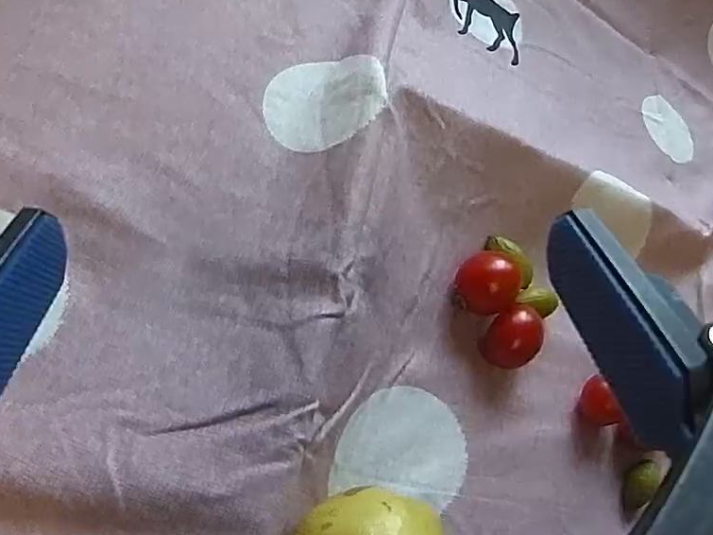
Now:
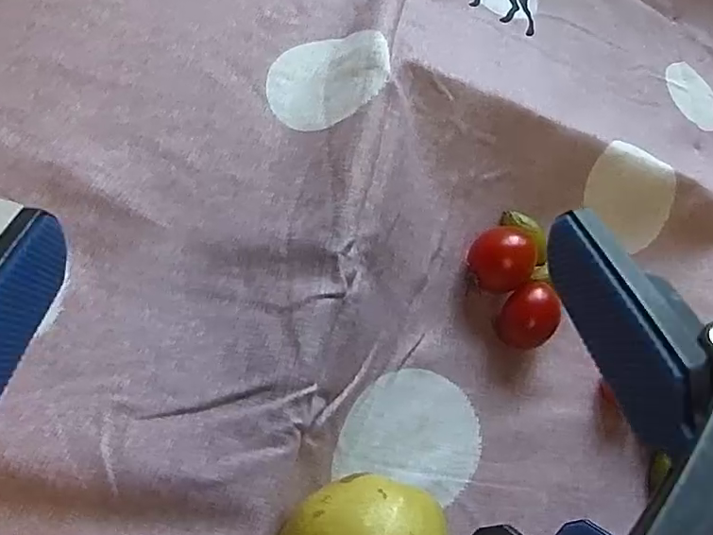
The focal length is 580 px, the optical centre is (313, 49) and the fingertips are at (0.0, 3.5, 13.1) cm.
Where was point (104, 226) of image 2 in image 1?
[104, 241]
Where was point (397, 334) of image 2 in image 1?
[389, 353]
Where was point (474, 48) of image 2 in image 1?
[464, 76]
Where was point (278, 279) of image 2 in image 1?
[278, 298]
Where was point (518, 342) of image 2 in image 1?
[503, 363]
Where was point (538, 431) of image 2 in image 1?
[521, 448]
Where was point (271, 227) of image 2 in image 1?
[271, 247]
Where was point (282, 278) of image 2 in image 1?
[283, 297]
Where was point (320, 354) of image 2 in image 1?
[322, 373]
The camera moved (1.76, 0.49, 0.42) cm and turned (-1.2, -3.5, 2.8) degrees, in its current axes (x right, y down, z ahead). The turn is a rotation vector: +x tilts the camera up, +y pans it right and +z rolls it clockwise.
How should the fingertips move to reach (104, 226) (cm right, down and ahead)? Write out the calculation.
Same point in image 1: (104, 241)
Lens distortion: large, but it has little effect on this depth
Without the rotation = (104, 241) rotated by (1.2, 3.5, -2.8) degrees = (153, 233)
Disparity in x = 153 - 104 = 49 px
Pixels from centre = 153 - 313 = -160 px
Depth = (focal length * move right - pixels from centre * move ahead) / disparity = (580 * 1.76 - (-160) * 0.42) / 49 = (1020.8 - (-67.2)) / 49 = 1088 / 49 = 22.2 cm
Right of the camera ≈ -8.7 cm
Down from the camera ≈ 7.3 cm
Offset = (right, down, depth) - fingertips = (-8.7, 7.3, 22.2) - (0.0, 3.5, 13.1) = (-8.7, 3.8, 9.1) cm
Between the fingers? no
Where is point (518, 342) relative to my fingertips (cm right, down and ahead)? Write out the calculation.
Same point in image 1: (503, 363)
Lens distortion: too large to triangulate
Depth by eye ≈ 22.1 cm
Right of the camera ≈ 9.1 cm
Down from the camera ≈ 12.9 cm
Offset = (right, down, depth) - fingertips = (9.1, 12.9, 22.1) - (0.0, 3.5, 13.1) = (9.1, 9.4, 9.0) cm
Between the fingers? no
